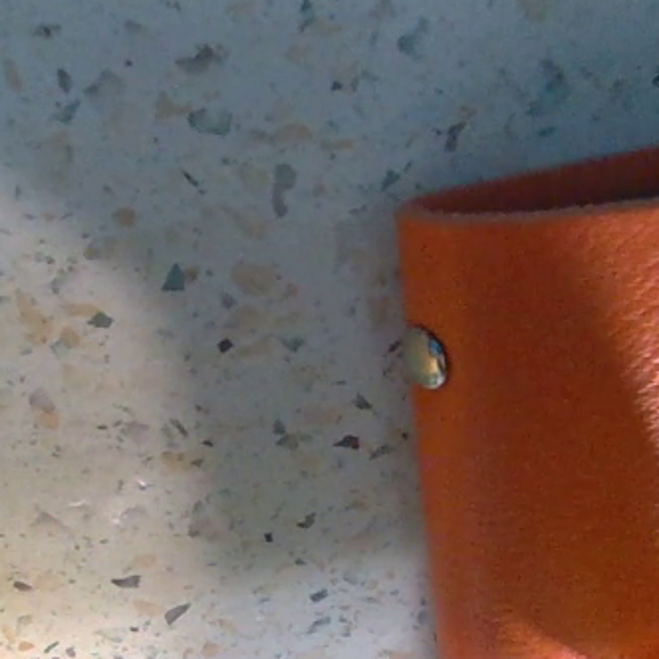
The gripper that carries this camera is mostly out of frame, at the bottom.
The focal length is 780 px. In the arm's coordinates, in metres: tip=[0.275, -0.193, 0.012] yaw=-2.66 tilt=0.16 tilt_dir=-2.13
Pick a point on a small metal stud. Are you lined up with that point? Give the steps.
Small metal stud: at (427, 362)
Where the gripper would land: (283, 631)
Gap right in the image ≈ 0.012 m
Gap up in the image ≈ 0.040 m
Image right, in the arm's axes = (cos(yaw), sin(yaw)) = (cos(-2.66), sin(-2.66)) = (-0.886, -0.463)
Image up, in the arm's axes = (-sin(yaw), cos(yaw)) = (0.463, -0.886)
Move = gap right × image right + gap up × image up = 0.012 × (-0.886, -0.463) + 0.040 × (0.463, -0.886) = (0.008, -0.041) m
Goal = tip + move = (0.275, -0.193) + (0.008, -0.041) = (0.283, -0.234) m
Length of the move = √(0.008² + (-0.041)²) = 0.042 m
Lined up (within 0.02 m)? 0.042 ≥ 0.02, so no
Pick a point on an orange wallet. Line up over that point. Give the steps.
Orange wallet: at (636, 497)
Where the gripper would land: (283, 631)
Gap right in the image ≈ 0.034 m
Gap up in the image ≈ 0.025 m
Image right, in the arm's axes = (cos(yaw), sin(yaw)) = (cos(-2.66), sin(-2.66)) = (-0.886, -0.463)
Image up, in the arm's axes = (-sin(yaw), cos(yaw)) = (0.463, -0.886)
Move = gap right × image right + gap up × image up = 0.034 × (-0.886, -0.463) + 0.025 × (0.463, -0.886) = (-0.019, -0.038) m
Goal = tip + move = (0.275, -0.193) + (-0.019, -0.038) = (0.256, -0.231) m
Length of the move = √((-0.019)² + (-0.038)²) = 0.042 m
Lined up already (within 0.02 m)? 0.042 ≥ 0.02, so no
